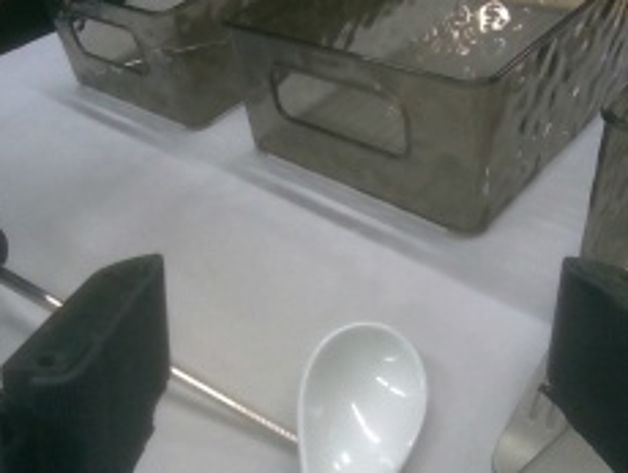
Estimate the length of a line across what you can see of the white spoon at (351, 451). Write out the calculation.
Actual size ≈ 3.7 cm
Endpoints: (298, 451), (410, 451)
Size in pixels = 410 - 298 = 112 px
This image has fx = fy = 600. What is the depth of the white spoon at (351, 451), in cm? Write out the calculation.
Depth = focal length × actual size / size in pixels = 600 × 3.7 / 112 = 19.8 cm
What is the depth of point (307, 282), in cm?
26.3
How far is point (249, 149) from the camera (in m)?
0.354
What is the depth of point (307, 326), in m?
0.245
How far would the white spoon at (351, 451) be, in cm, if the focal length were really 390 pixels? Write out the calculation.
Depth = focal length × actual size / size in pixels = 390 × 3.7 / 112 = 12.9 cm
